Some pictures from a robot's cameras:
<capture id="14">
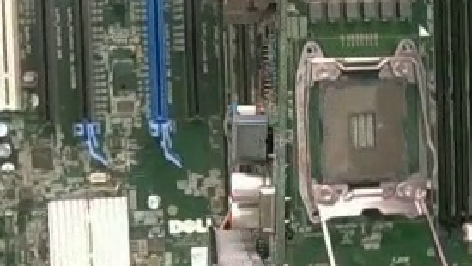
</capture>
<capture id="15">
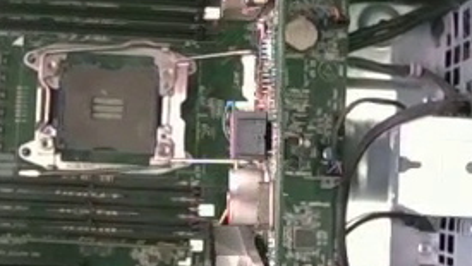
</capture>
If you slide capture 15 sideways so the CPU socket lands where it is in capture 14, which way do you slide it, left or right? right
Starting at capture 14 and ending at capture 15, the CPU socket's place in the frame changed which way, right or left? left
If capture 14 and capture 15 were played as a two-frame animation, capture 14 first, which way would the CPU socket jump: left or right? left
